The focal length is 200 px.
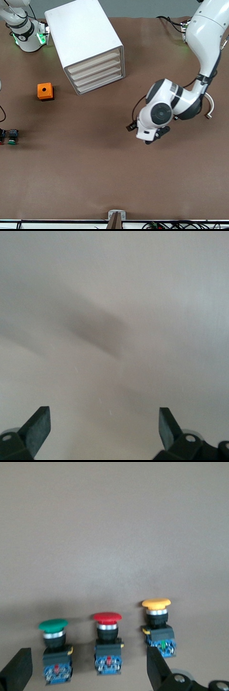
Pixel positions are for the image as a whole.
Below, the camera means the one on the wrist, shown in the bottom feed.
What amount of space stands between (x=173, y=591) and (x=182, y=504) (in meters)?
0.134

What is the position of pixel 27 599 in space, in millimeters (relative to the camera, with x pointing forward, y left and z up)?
(264, 122, -32)

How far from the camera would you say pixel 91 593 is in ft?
0.914

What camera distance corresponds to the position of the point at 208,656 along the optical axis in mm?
301

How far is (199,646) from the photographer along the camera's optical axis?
0.983 feet

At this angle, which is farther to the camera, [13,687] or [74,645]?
[74,645]

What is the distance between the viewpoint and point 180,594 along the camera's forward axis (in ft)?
0.980

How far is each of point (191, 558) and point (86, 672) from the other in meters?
0.229

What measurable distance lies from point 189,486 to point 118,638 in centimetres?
25.5

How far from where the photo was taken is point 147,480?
299 mm

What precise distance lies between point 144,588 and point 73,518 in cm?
14.6

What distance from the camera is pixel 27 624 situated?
26.3 centimetres

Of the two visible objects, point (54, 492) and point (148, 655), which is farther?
point (54, 492)

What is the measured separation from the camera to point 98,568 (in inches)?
11.09

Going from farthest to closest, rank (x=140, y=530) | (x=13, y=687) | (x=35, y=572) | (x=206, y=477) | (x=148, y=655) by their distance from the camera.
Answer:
(x=206, y=477) > (x=140, y=530) > (x=35, y=572) > (x=148, y=655) > (x=13, y=687)

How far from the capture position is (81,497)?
0.925 ft

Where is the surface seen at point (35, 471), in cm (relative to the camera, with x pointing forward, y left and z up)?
(27.4, 11.3, 15.1)
